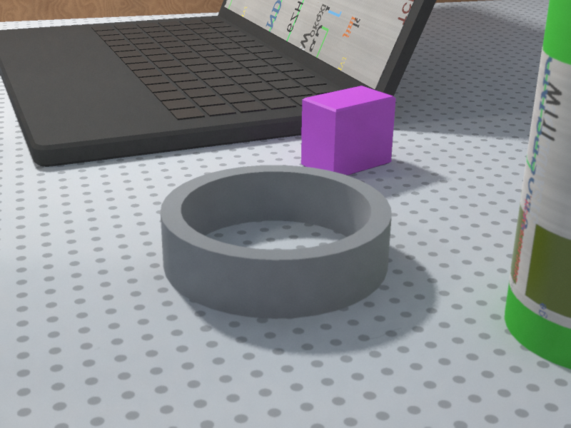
Query: i need the depth for the block at (347, 130)
Answer in millimeters.
Result: Approx. 413 millimeters.
Query: Is the surface at (351, 70) nearer to the camera than the surface at (441, 175), or the other way round?
Result: The surface at (441, 175).
Query: how far between the block at (347, 130) and the surface at (411, 412)
Answer in millimeters.
Result: Approx. 193 millimeters.
Query: Check whether the surface at (61, 165) lies at a greater depth than the laptop at (198, 74). Answer yes or no.
Result: No.
Query: Check: the surface at (411, 412) nearer than 500 millimeters to camera? Answer yes or no.
Result: Yes.
